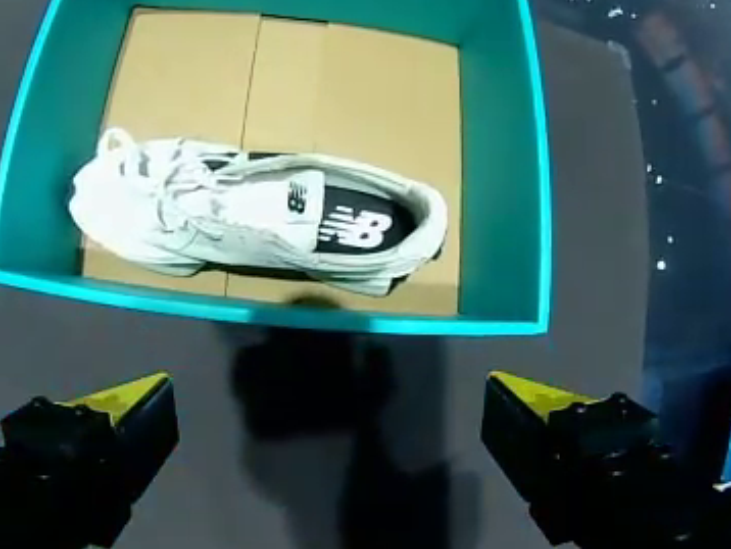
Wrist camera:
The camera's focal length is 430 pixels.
What distance is the white shoe at (x=250, y=211) from the camera at?

about 271mm

Camera-to-surface at (x=60, y=41) range?

about 228mm

Estimate depth: the surface at (x=362, y=345).

about 386mm

Find the distance between the surface at (x=517, y=515) and the camera.

about 414mm

Let me know the depth of the surface at (x=433, y=176).

about 401mm

What's the distance to the surface at (x=225, y=509) from the camera position?

about 353mm

How far do you reckon the white shoe at (x=250, y=211) is from the surface at (x=362, y=345)?

about 171mm

